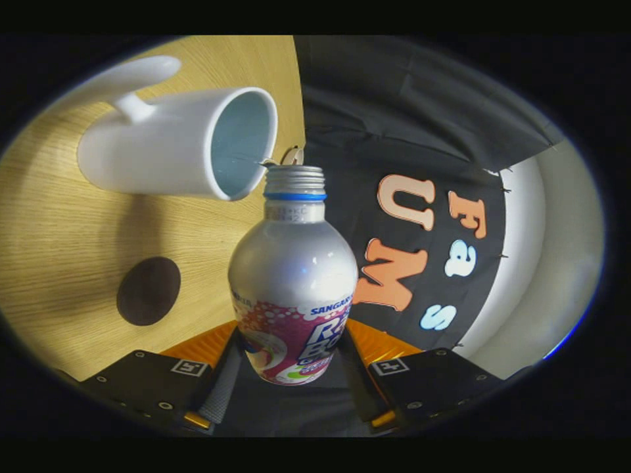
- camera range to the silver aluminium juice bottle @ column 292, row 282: 3 inches.
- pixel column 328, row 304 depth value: 4 inches.
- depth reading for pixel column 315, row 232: 4 inches.
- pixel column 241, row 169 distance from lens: 5 inches.
